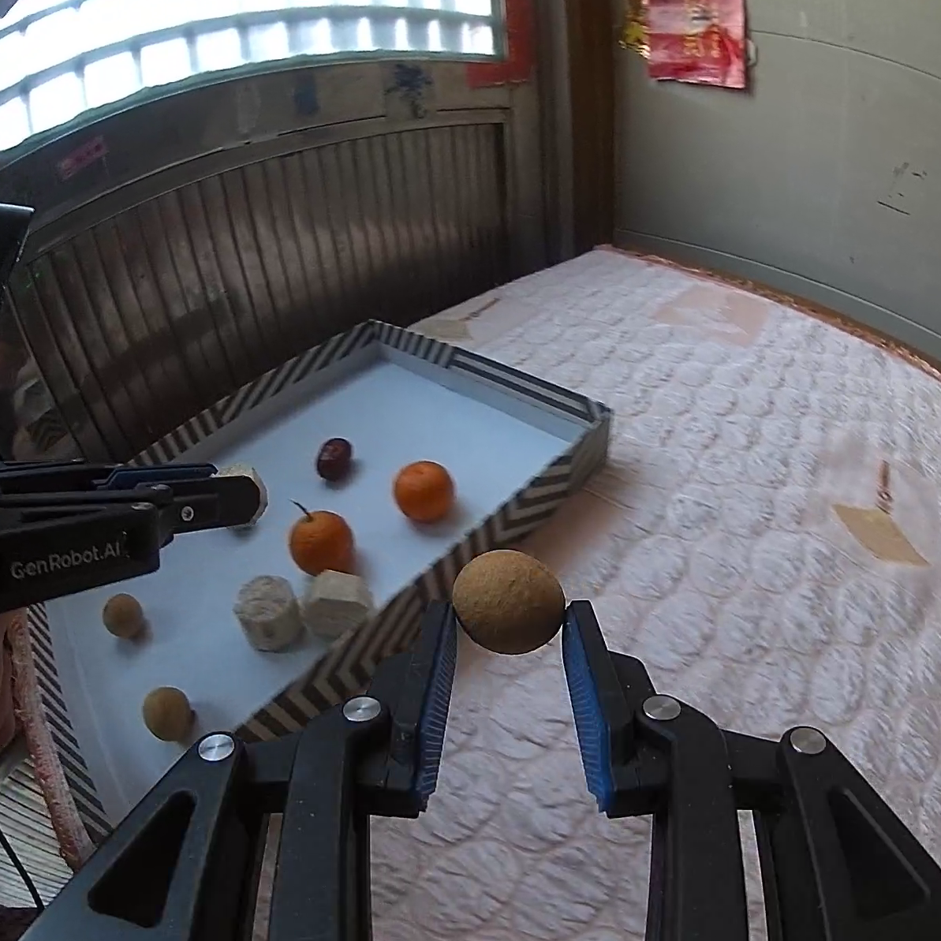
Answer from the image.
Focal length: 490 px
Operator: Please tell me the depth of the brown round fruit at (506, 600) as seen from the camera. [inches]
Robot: 4.4
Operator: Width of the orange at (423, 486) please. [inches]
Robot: 1.2
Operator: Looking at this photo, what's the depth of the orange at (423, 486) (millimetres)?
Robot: 239
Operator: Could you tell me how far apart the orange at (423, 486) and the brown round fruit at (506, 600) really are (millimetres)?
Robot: 136
